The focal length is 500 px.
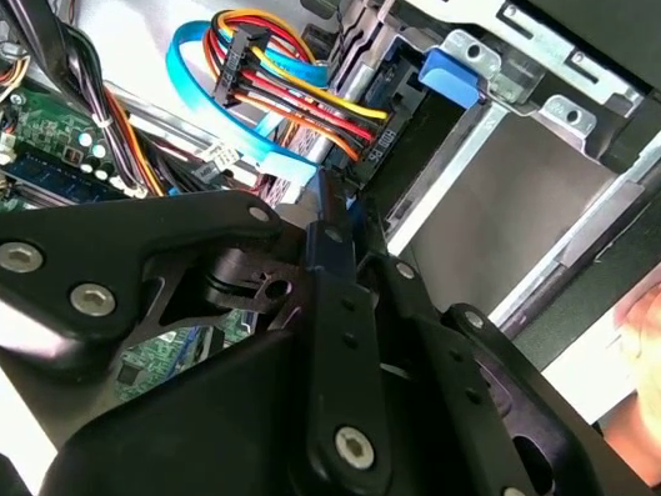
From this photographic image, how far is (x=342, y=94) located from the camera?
15.6 centimetres

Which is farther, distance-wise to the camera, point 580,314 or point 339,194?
point 580,314

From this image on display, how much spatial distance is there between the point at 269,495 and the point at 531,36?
118 mm

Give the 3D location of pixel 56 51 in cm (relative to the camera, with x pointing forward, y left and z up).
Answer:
(17.9, 10.4, 7.4)

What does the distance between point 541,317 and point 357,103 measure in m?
0.09

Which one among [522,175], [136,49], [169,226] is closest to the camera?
[169,226]

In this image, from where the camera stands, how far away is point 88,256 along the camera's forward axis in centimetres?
7.4

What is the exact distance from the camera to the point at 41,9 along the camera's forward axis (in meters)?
0.16

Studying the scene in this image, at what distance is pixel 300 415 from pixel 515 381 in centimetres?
5.9

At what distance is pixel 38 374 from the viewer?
66mm

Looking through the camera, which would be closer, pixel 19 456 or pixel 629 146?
pixel 19 456

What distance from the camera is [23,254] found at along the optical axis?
6.8cm

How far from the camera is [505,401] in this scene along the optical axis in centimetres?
10.8

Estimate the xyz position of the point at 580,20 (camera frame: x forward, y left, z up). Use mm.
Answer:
(118, -59, 54)

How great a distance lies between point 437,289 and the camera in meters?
0.26

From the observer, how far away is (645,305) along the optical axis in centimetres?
37.4

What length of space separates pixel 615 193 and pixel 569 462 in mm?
88
